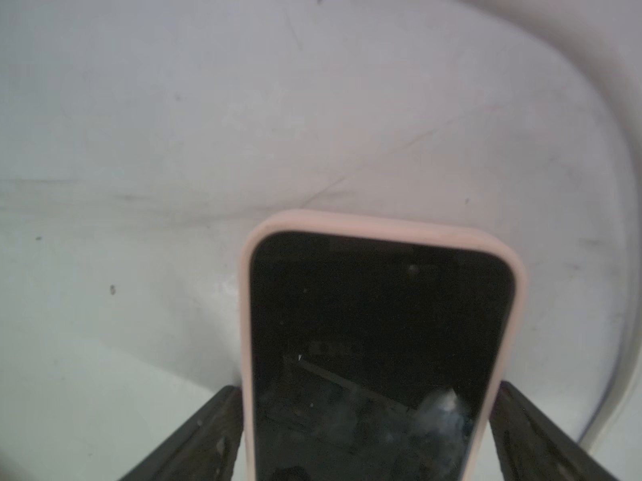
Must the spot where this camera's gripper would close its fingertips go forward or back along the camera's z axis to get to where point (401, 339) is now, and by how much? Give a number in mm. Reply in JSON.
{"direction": "back", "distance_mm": 19}

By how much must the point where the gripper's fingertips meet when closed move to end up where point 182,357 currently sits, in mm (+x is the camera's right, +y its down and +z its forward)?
(-59, -13, 5)

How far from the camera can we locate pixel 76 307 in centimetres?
9.7

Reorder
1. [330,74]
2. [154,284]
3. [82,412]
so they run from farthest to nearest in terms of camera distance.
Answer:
[82,412] > [154,284] > [330,74]

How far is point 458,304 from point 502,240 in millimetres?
22

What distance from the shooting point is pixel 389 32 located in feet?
0.193

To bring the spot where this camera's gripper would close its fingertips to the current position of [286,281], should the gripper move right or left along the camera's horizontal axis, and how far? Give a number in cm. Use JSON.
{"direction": "left", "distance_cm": 2.1}

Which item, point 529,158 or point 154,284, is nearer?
point 529,158

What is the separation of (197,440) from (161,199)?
0.197ft

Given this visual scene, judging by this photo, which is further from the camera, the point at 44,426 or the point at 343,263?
the point at 44,426

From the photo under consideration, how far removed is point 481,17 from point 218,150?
0.068m

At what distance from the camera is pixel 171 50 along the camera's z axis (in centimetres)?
6.7

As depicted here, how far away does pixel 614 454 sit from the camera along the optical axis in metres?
0.090

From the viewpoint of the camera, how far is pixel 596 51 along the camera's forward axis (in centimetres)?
5.4

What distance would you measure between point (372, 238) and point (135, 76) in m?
0.067

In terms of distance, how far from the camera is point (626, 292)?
71 mm

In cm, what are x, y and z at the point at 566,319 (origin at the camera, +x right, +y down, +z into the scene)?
(7.8, 2.3, 7.6)

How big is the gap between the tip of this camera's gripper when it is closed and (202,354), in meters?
0.054

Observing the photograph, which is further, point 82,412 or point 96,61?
point 82,412

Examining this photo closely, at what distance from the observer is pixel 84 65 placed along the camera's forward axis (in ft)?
0.232

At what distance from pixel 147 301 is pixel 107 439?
6.7cm

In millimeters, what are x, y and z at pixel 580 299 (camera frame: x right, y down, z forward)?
(80, 17, 74)

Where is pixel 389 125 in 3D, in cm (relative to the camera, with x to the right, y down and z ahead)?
(1.7, -2.7, 6.5)

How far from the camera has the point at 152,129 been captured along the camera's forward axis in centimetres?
7.3

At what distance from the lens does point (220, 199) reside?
0.078 meters

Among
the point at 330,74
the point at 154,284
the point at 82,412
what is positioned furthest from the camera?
the point at 82,412

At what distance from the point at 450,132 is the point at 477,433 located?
8.8 cm
